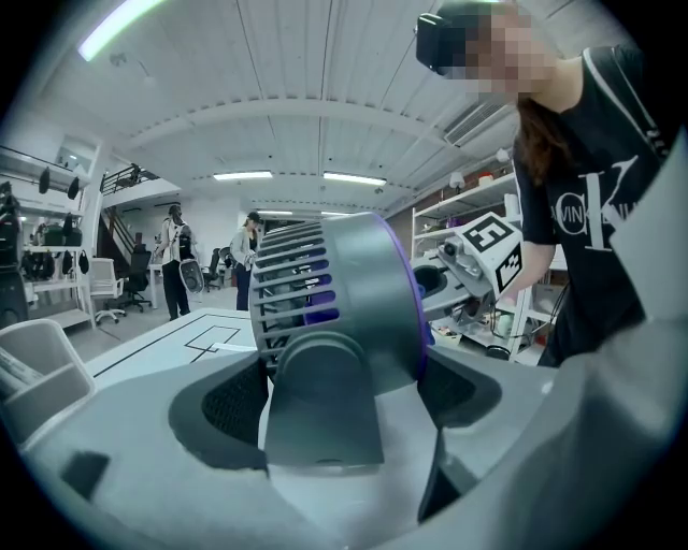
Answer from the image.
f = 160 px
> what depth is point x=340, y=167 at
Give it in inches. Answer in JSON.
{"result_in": 121.3}
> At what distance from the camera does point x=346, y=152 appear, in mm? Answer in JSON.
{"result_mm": 2562}
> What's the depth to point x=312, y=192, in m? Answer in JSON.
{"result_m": 4.442}
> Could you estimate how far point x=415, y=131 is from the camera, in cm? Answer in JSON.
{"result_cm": 173.8}
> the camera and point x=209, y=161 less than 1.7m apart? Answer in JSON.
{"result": false}
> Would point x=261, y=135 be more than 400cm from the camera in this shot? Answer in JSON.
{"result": false}
